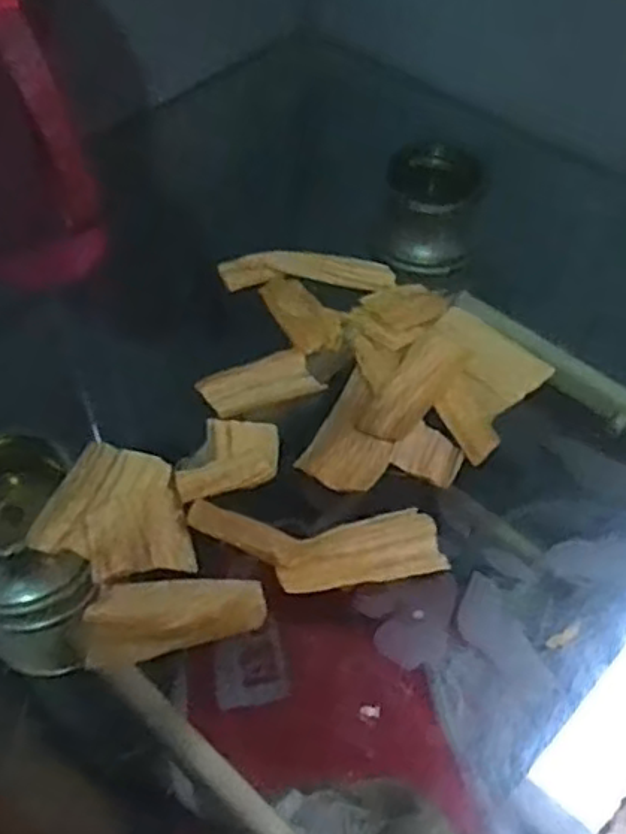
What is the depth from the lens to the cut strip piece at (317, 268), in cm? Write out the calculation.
Edge pixels: (217, 271), (392, 271)
True size across the line of sight: about 9.9 cm
Apparent size = 392 - 217 = 175 px
Focal length: about 840 px
Distance = focal length * true size / apparent size = 840 * 9.9 / 175 = 47.5 cm
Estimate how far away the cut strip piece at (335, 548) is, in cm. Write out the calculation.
Edge pixels: (187, 524), (437, 534)
True size across the line of sight: about 11.0 cm
Apparent size = sqrt((437 - 187)^2 + (534 - 524)^2) = 250 px
Distance = focal length * true size / apparent size = 840 * 11.0 / 250 = 37.0 cm
